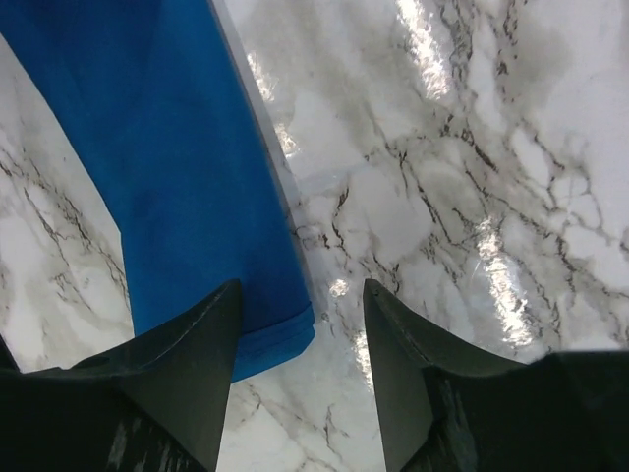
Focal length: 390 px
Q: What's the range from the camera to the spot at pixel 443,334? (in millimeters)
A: From the lens, the spot at pixel 443,334 is about 91 millimeters away.
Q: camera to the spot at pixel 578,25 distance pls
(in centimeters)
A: The depth of the spot at pixel 578,25 is 13.2 centimeters.
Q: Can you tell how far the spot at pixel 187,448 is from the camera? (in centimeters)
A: The spot at pixel 187,448 is at a depth of 8.5 centimeters.
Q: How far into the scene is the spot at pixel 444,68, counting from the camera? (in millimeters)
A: The distance from the camera to the spot at pixel 444,68 is 146 millimeters.
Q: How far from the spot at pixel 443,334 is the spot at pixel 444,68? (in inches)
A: The spot at pixel 443,334 lies at a distance from the spot at pixel 444,68 of about 4.1 inches.
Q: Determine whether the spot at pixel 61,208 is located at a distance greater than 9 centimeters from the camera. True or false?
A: True.
